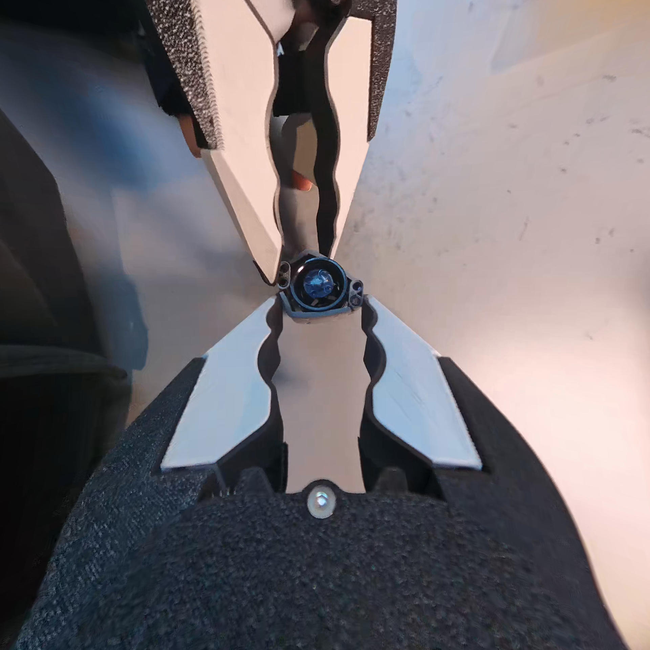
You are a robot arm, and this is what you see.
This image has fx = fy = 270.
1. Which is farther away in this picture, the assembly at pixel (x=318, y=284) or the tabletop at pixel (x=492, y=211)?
The tabletop.
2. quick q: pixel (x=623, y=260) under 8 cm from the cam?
No.
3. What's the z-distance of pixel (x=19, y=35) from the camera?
16.6 cm.
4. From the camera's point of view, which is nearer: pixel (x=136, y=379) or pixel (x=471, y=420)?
Pixel (x=471, y=420).
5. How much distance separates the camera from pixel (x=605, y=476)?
19.4 cm.
